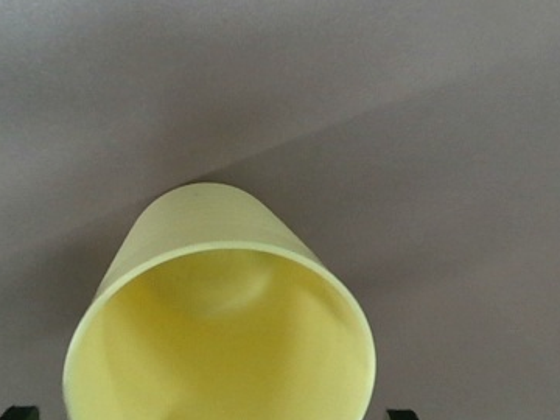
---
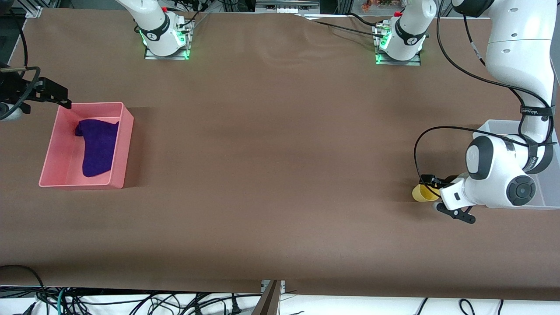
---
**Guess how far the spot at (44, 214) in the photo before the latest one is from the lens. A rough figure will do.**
21 cm

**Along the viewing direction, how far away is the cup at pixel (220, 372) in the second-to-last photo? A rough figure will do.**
20 cm

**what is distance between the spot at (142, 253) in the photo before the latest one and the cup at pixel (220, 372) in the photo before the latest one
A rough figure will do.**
8 cm

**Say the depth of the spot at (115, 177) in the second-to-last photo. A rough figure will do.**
21 cm

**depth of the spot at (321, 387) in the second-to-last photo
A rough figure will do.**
17 cm

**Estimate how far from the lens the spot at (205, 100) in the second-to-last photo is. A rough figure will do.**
21 cm

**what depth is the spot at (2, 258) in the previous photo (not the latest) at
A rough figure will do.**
21 cm

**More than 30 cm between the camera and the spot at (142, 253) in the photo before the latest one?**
no

